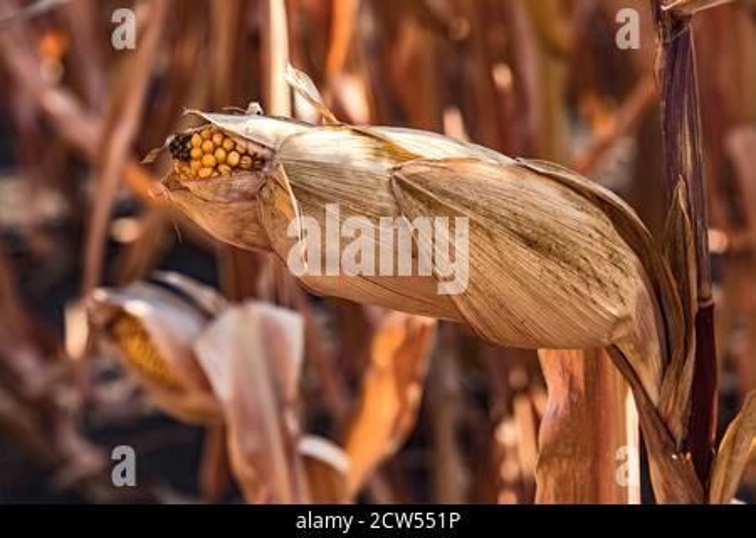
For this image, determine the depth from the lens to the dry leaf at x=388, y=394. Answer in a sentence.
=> From the viewpoint of this photo, the dry leaf at x=388, y=394 is 132.7 centimetres away.
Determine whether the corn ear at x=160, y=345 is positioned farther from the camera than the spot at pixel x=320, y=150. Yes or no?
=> yes
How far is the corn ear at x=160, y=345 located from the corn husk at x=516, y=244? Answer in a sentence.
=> The real-world distance between the corn ear at x=160, y=345 and the corn husk at x=516, y=244 is approximately 46.2 centimetres.
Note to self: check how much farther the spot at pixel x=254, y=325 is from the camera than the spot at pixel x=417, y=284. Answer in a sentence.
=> The front-to-back separation from the spot at pixel x=417, y=284 back to the spot at pixel x=254, y=325 is 40.1 centimetres.
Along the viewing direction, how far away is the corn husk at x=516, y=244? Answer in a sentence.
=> Along the camera's viewing axis, the corn husk at x=516, y=244 is 81.3 centimetres out.
